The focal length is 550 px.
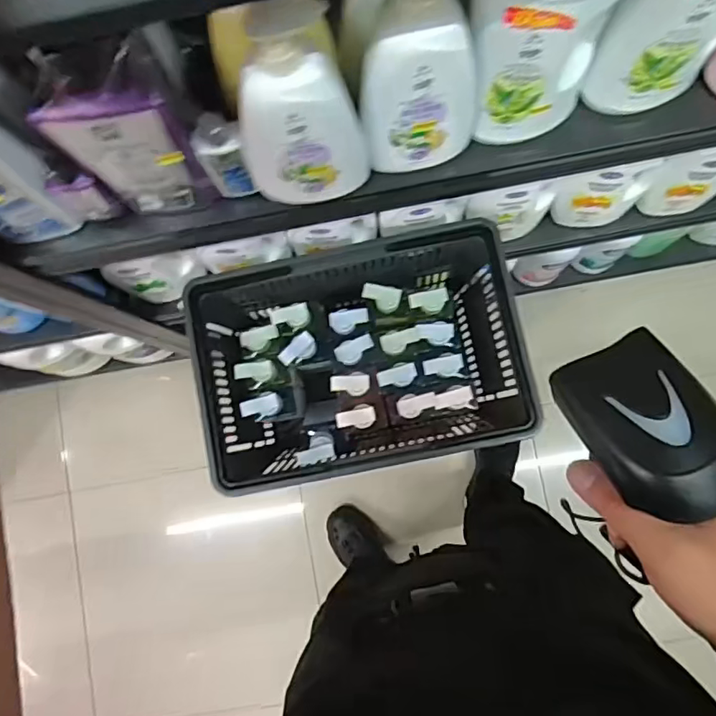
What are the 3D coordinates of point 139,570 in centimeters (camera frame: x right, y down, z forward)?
(-60.2, 58.4, 151.3)

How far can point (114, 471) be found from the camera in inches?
58.86

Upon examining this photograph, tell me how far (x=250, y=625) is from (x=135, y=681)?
31.9 cm

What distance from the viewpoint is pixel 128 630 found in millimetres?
1479

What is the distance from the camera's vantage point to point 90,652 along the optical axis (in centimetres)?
142.2

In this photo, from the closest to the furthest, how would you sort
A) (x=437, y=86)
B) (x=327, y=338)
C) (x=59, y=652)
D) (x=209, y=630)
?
(x=437, y=86), (x=327, y=338), (x=59, y=652), (x=209, y=630)

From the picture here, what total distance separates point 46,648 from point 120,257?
1151 mm

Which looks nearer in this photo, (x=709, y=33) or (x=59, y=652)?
(x=709, y=33)

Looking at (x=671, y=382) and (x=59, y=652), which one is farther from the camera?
(x=59, y=652)

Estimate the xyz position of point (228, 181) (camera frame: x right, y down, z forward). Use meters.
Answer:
(-0.131, -0.179, 0.557)

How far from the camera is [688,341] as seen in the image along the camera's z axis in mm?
1555

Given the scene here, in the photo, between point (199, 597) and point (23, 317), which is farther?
point (199, 597)

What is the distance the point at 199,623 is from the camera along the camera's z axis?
1562mm

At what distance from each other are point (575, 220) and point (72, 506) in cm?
138.4

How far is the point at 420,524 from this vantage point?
1420 mm

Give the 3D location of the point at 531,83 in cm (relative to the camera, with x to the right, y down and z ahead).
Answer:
(15.3, -24.3, 48.6)

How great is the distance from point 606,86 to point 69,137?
0.507 m

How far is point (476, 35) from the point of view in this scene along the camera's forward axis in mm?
450

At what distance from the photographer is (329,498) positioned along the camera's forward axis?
1.408 meters

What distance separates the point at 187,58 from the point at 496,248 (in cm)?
46.9

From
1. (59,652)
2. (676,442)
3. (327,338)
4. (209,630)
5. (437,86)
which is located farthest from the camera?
(209,630)

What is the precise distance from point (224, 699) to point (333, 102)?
5.294ft

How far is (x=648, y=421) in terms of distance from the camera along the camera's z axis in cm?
28.0
